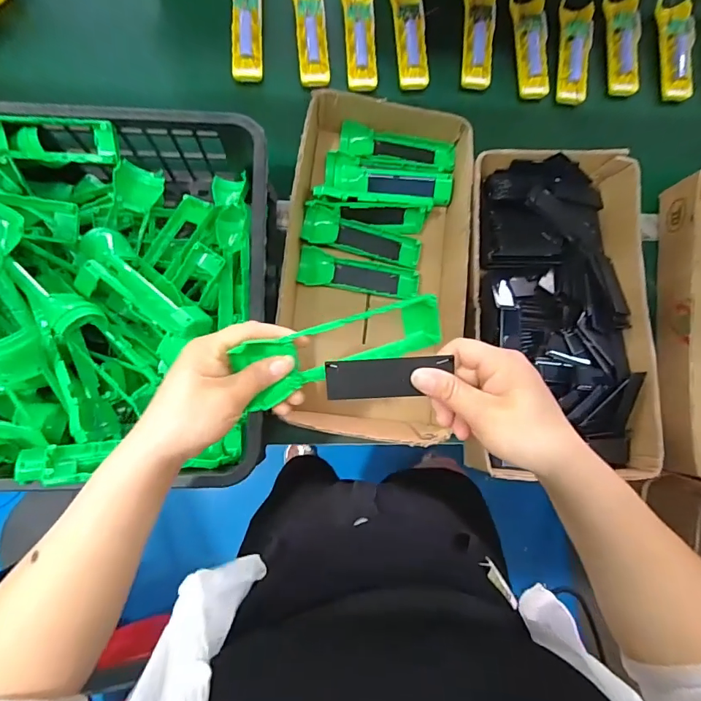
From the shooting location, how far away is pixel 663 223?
0.638 meters

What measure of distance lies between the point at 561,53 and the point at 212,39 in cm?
52.9

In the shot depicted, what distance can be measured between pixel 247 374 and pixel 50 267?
0.315 m

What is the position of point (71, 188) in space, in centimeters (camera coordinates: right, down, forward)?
(-35.5, -20.6, 54.8)

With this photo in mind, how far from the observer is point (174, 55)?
0.595 meters

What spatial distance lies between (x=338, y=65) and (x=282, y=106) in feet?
0.339

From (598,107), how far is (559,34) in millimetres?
127

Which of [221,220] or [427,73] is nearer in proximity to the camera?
[221,220]

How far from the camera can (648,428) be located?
0.537m

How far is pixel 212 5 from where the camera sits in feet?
2.019

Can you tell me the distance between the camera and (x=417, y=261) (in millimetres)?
589

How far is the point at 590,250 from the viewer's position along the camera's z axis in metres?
0.600

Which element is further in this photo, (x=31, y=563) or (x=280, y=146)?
(x=280, y=146)

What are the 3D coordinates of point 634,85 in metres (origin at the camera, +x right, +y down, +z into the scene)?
(0.449, -0.417, 0.677)

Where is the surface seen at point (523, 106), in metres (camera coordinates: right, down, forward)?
(0.272, -0.382, 0.673)

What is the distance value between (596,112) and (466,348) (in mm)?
633

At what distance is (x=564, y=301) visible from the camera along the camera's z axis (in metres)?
0.573

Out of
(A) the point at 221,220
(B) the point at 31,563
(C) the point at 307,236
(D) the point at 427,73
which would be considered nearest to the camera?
(B) the point at 31,563

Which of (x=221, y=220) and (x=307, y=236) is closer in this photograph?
(x=221, y=220)

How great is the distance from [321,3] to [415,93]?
18.3cm

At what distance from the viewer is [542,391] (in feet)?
0.949

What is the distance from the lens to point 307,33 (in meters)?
0.627

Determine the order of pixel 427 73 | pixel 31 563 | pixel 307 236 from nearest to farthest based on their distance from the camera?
pixel 31 563, pixel 307 236, pixel 427 73
